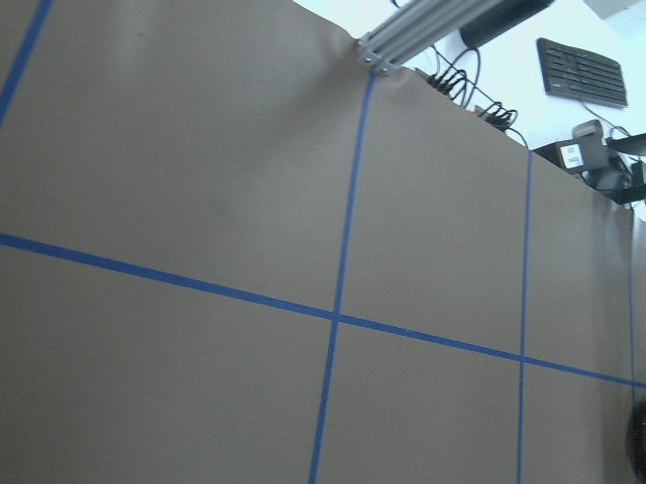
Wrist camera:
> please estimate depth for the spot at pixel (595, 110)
~131.1 centimetres
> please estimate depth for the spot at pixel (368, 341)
~61.2 centimetres
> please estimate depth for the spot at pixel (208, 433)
~47.8 centimetres
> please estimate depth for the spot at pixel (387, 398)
~61.4 centimetres
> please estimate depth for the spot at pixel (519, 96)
~110.1 centimetres
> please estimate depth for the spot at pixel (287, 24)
~61.7 centimetres
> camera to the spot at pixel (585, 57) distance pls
~129.4 centimetres
